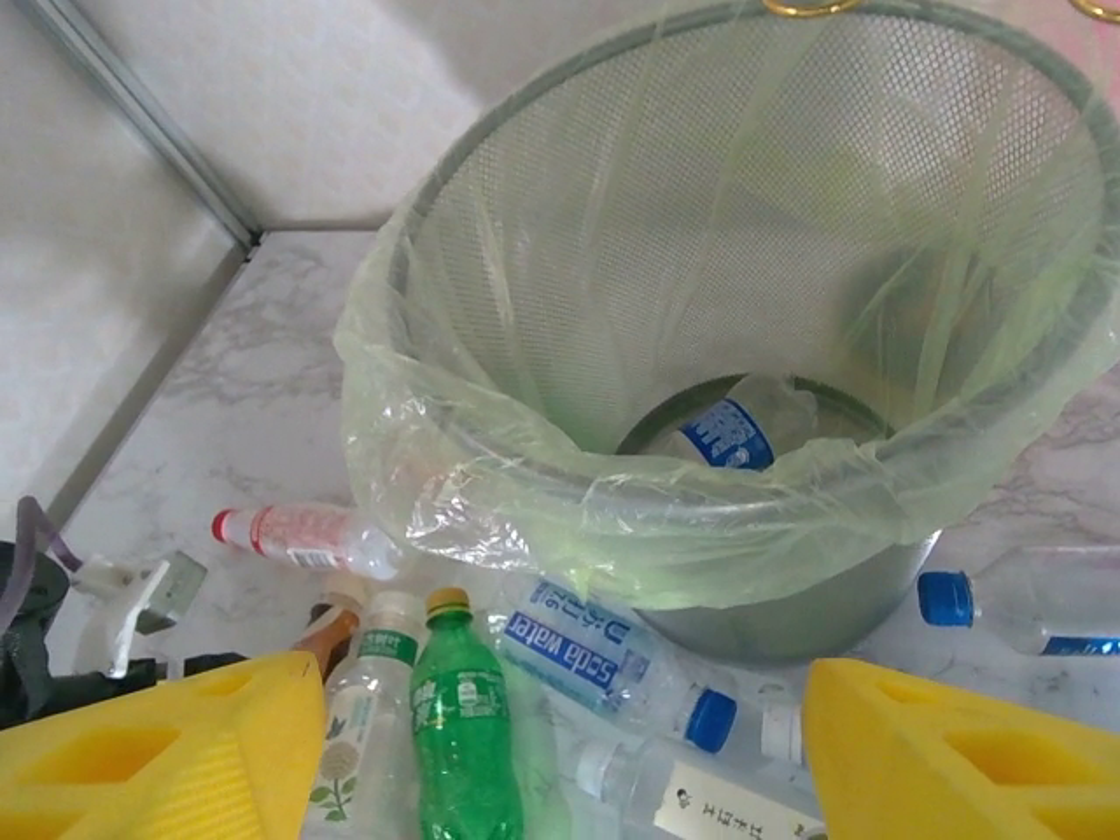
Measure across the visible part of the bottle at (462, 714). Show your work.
Physical size ≈ 5.8 cm
Endpoints: (413, 719), (507, 711)
Size in the image = sqrt((507 - 413)^2 + (719 - 711)^2) = 94 px
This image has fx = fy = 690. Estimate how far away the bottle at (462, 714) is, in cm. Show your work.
Depth = focal length * physical size / size in the image = 690 * 5.8 / 94 = 42.6 cm
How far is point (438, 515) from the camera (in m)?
0.221
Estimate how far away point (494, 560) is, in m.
0.216
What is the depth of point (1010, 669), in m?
0.384
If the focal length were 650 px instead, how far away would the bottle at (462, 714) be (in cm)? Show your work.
Depth = focal length * physical size / size in the image = 650 * 5.8 / 94 = 40.1 cm
